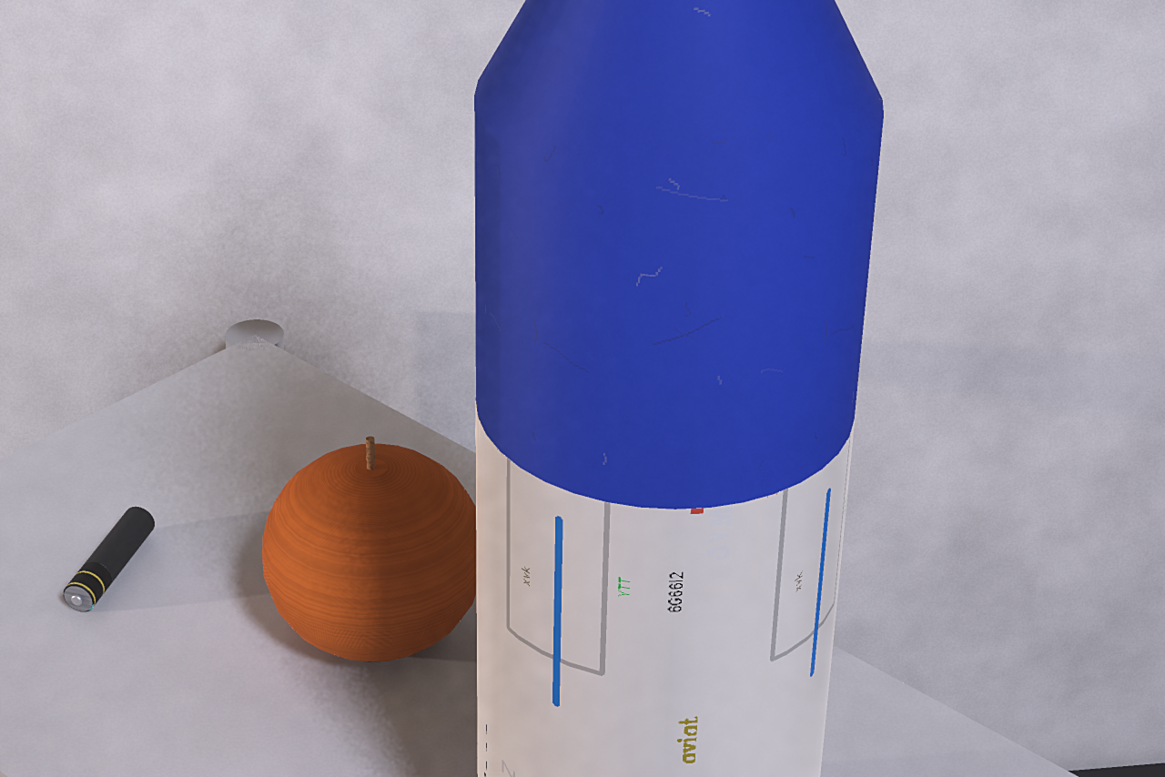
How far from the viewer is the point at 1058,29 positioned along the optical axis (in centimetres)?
88.1

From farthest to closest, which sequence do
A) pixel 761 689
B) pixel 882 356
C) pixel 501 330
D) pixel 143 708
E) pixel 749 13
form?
pixel 882 356
pixel 143 708
pixel 761 689
pixel 501 330
pixel 749 13

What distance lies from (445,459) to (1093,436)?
315 millimetres

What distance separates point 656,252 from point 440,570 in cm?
22.5

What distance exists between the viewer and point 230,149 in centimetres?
85.9

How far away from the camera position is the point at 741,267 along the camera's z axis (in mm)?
484

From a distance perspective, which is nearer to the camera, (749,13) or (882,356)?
(749,13)

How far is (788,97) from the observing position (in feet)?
1.57

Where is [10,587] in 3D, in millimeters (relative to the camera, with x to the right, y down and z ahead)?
(-179, 62, 740)

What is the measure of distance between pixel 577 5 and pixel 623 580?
12.9cm

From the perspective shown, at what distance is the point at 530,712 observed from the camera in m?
0.56

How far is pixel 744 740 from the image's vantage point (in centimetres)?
55.6

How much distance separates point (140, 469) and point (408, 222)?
15.1 cm

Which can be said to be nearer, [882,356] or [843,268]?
[843,268]

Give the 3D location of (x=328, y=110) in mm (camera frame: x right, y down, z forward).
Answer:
(-92, -100, 856)

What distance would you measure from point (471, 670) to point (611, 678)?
17.4 centimetres

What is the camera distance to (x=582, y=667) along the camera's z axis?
543mm

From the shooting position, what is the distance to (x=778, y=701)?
556 millimetres

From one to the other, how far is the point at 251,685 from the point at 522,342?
0.23 m

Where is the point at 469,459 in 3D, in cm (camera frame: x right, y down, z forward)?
(-3.8, 2.4, 80.5)

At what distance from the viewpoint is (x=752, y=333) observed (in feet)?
1.62

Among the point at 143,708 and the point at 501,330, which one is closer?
the point at 501,330

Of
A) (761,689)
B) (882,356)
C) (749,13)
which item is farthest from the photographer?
(882,356)
